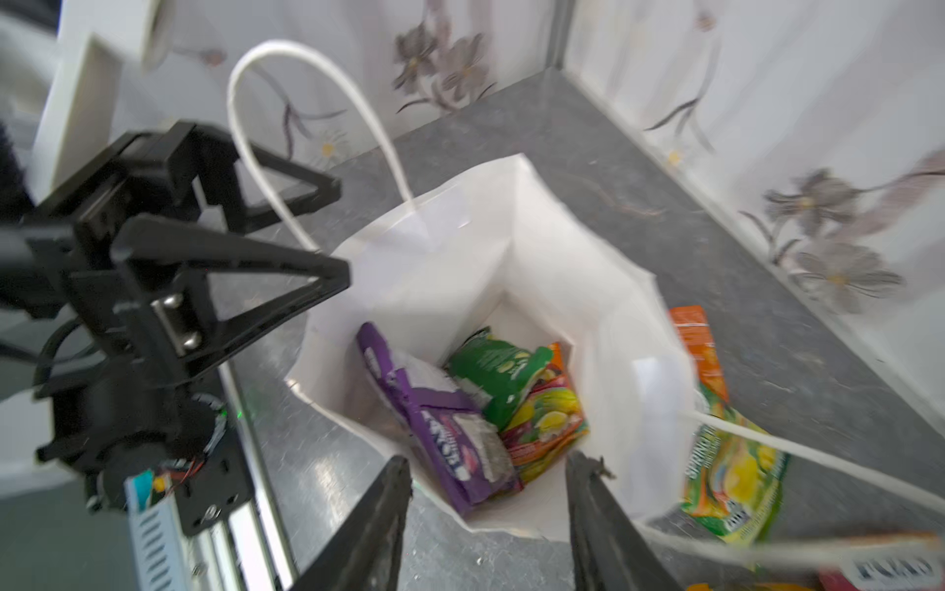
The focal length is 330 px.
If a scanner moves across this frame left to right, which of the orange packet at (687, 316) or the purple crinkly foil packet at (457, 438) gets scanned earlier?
the purple crinkly foil packet
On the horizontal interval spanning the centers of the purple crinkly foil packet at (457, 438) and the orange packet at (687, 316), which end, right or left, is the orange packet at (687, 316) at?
right
